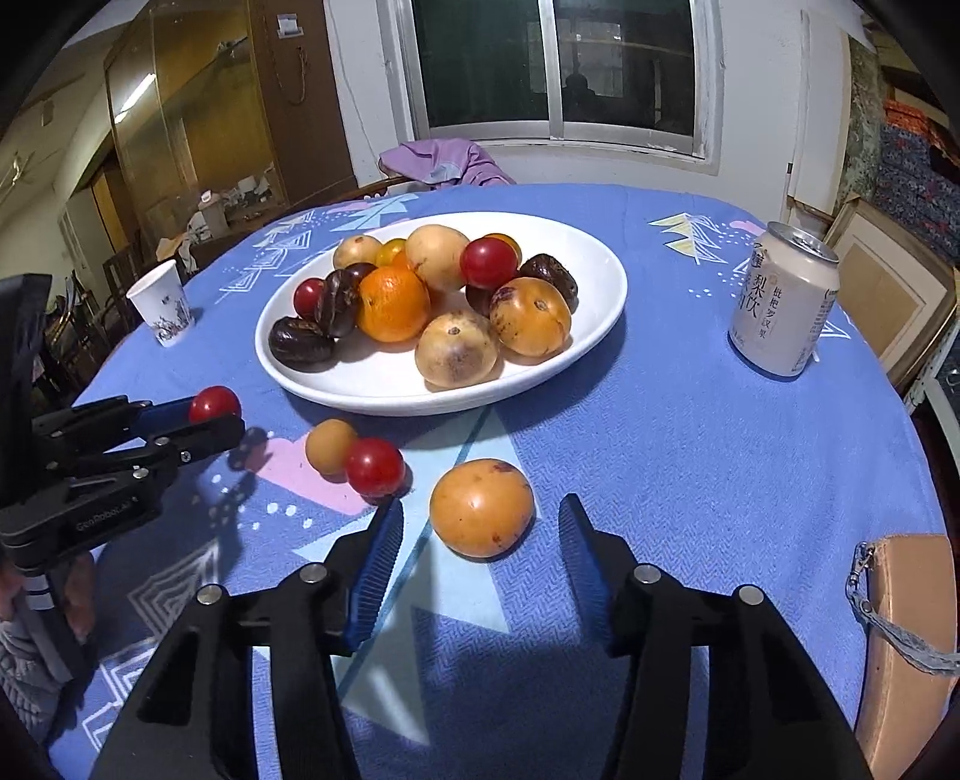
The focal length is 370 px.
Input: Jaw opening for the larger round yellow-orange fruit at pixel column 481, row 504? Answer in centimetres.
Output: 3.9 cm.
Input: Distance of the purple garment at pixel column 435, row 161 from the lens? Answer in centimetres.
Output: 92.1 cm.
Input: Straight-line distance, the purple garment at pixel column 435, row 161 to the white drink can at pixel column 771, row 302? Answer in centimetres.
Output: 106.7 cm.
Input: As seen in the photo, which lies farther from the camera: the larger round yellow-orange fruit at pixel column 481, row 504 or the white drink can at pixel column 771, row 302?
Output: The white drink can.
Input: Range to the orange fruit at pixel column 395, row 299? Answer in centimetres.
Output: 19.9 cm.
